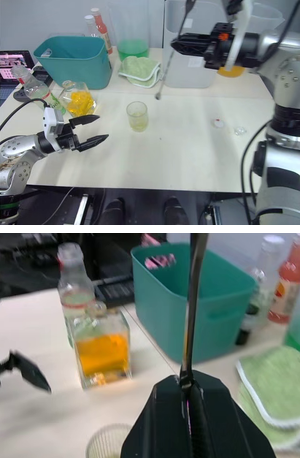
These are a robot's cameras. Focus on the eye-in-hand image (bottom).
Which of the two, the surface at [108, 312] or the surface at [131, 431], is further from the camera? The surface at [108, 312].
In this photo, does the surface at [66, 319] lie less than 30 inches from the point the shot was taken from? Yes.
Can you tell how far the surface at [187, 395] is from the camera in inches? 3.3 inches.
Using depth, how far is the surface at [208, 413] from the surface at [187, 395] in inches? 0.6 inches.
